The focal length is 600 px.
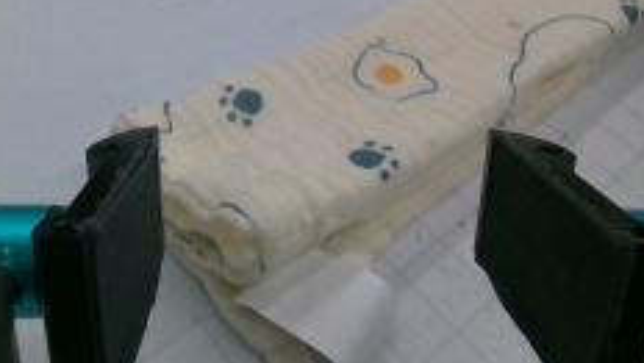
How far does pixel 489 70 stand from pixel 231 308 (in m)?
0.13

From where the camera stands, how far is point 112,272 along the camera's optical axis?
0.07 meters

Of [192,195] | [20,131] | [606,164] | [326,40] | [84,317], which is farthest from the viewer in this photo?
[606,164]

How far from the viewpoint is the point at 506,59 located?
0.23m

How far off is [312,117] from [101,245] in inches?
5.17

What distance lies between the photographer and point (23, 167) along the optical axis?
0.19 metres

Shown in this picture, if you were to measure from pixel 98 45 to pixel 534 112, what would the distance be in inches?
6.80

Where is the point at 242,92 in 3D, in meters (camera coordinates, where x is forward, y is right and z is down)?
(0.196, -0.026, -0.029)

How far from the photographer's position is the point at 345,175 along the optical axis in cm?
17.4

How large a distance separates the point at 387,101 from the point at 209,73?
0.234 ft

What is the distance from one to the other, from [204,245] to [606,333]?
4.45 inches

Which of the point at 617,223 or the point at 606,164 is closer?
the point at 617,223

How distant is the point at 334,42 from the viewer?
0.721 feet

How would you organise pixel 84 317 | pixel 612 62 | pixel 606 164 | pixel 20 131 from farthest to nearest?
pixel 612 62 → pixel 606 164 → pixel 20 131 → pixel 84 317

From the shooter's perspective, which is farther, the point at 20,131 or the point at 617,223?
the point at 20,131

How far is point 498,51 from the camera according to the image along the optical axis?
0.759 ft

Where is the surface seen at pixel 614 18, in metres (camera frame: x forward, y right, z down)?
(0.259, 0.121, -0.069)

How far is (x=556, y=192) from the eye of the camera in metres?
0.09

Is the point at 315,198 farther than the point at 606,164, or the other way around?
the point at 606,164

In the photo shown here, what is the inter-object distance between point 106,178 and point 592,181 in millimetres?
203

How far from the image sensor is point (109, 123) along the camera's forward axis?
20.5cm

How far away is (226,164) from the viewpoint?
171mm

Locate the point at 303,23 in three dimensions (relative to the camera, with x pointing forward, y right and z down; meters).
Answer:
(0.258, -0.008, -0.069)
